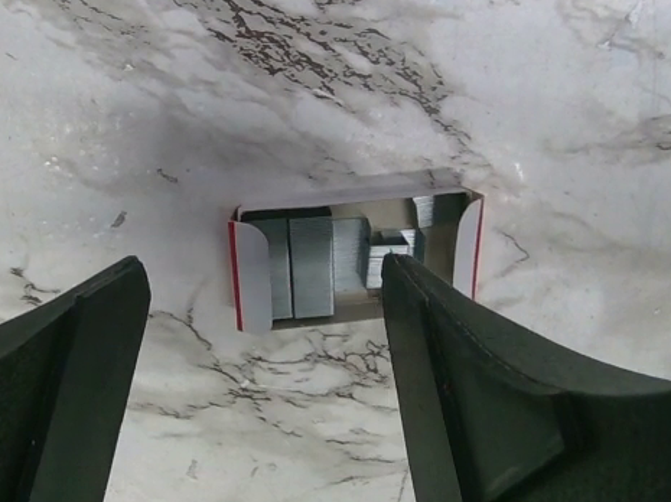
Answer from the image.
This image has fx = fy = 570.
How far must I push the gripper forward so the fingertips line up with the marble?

About 4.1 cm along the axis.

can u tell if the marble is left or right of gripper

Confirmed: left.

